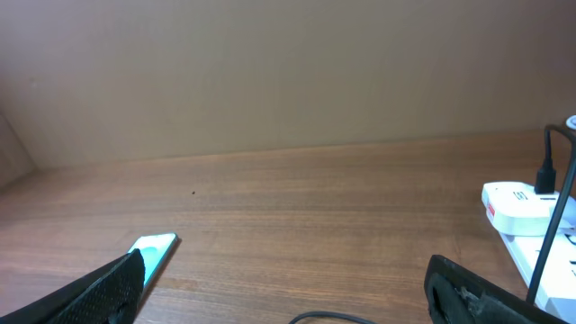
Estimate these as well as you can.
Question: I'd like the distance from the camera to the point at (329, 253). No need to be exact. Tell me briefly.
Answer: Estimated at 35 centimeters.

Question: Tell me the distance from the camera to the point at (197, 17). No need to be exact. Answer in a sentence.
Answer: That's 57 centimeters.

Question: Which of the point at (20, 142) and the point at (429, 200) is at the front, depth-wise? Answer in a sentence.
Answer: The point at (429, 200) is closer.

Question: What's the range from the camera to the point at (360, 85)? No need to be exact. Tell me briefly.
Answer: 55 centimeters, roughly.

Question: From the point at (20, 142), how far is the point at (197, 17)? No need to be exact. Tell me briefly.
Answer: Somewhere around 72 centimeters.

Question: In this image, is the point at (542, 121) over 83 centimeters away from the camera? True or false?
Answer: False.

